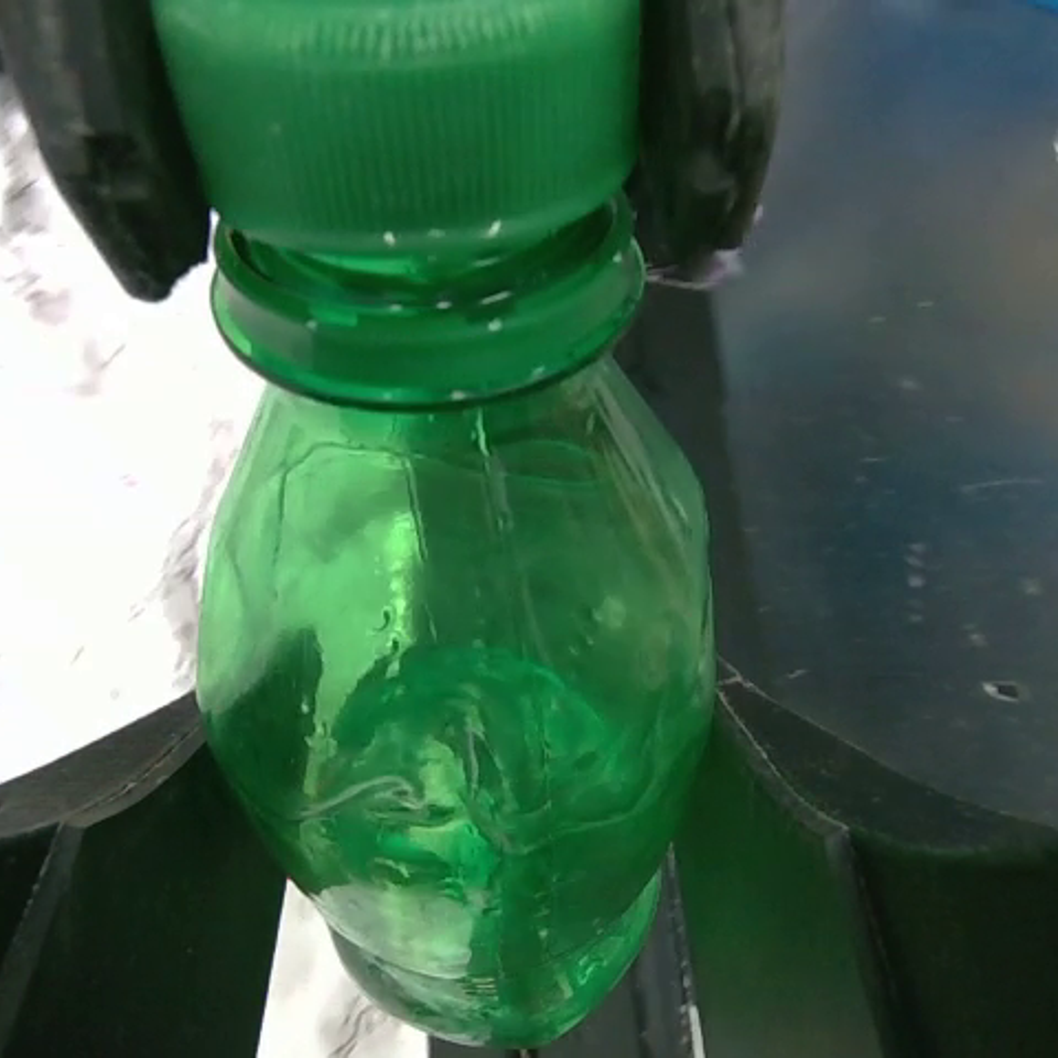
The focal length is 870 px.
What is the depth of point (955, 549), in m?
0.45
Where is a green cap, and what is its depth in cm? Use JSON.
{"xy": [355, 126], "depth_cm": 4.8}
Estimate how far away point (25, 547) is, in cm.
30.6
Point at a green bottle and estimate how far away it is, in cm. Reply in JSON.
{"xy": [455, 640], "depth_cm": 7.9}
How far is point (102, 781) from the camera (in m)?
0.08
